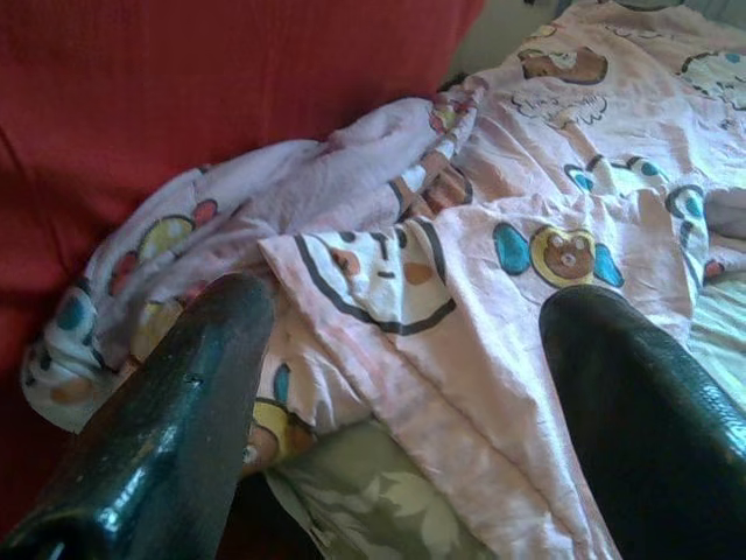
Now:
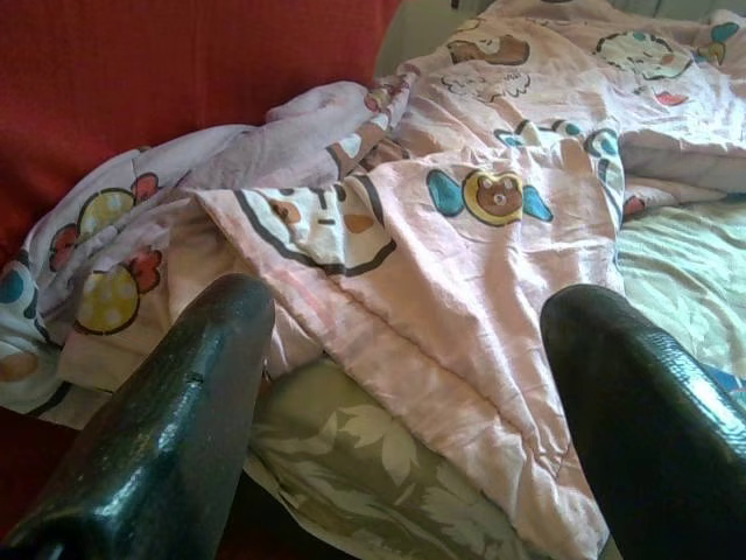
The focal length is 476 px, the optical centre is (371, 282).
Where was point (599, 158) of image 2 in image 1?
[682, 219]
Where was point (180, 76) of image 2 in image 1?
[248, 99]
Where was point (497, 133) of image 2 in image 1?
[567, 169]
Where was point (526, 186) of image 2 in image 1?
[598, 244]
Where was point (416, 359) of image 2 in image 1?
[467, 436]
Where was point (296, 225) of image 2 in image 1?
[355, 277]
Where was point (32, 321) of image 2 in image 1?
[89, 348]
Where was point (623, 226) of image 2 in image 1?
[698, 296]
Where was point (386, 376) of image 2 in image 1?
[434, 448]
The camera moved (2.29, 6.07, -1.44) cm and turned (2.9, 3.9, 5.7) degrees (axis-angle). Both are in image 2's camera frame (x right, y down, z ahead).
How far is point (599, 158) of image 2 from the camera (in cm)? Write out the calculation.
Same point in image 1: (682, 219)
Lens distortion: small
Corrected for the turn = (682, 219) rotated by (-2.9, -3.9, -5.7) degrees = (630, 218)
Disparity in y = 218 - 158 = 60 px
Pixels from centre = 218 - 282 = -64 px
Depth = (focal length * move down - pixels from centre * move ahead) / disparity = (476 * 6.07 - (-64) * (-1.44)) / 60 = (2889.32 - 92.16) / 60 = 2797.16 / 60 = 46.6 cm
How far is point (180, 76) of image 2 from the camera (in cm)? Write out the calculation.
Same point in image 1: (248, 99)
Lens distortion: small
Corrected for the turn = (248, 99) rotated by (-2.9, -3.9, -5.7) degrees = (199, 137)
Disparity in y = 137 - 76 = 61 px
Pixels from centre = 137 - 282 = -145 px
Depth = (focal length * move down - pixels from centre * move ahead) / disparity = (476 * 6.07 - (-145) * (-1.44)) / 61 = (2889.32 - 208.8) / 61 = 2680.52 / 61 = 43.9 cm
